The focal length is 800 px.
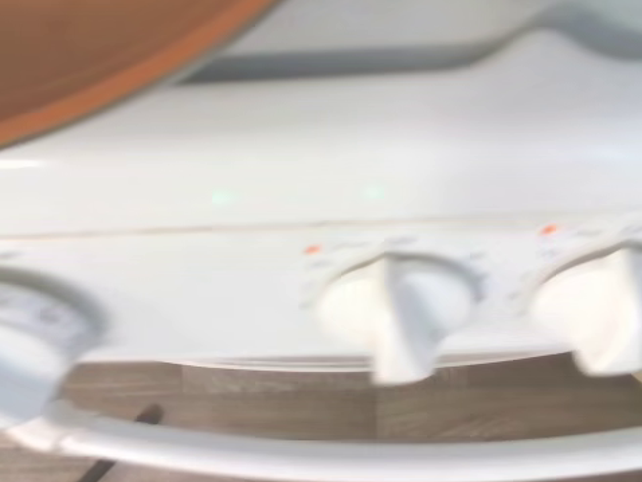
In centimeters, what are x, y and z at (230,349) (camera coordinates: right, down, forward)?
(-3.4, 4.0, 29.6)

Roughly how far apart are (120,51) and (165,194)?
0.130ft

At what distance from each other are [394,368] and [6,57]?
0.142m

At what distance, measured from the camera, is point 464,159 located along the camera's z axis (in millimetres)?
214

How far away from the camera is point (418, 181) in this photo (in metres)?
0.218

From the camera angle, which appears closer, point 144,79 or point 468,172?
point 144,79

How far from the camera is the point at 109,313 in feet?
0.895

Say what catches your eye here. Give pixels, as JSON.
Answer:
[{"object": "oven handle", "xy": [337, 445]}]

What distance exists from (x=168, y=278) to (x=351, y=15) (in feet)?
0.321

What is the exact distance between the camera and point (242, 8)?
0.156 metres

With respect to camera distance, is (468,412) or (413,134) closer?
(413,134)

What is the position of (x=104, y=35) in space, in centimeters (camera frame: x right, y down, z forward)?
(-5.5, -5.2, 20.5)

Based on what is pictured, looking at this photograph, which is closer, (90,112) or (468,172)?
(90,112)

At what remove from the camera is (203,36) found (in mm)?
156

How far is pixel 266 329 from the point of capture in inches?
11.16

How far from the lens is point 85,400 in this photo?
3.702 ft

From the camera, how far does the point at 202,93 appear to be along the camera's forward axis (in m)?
0.211

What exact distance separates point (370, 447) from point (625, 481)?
88.2cm
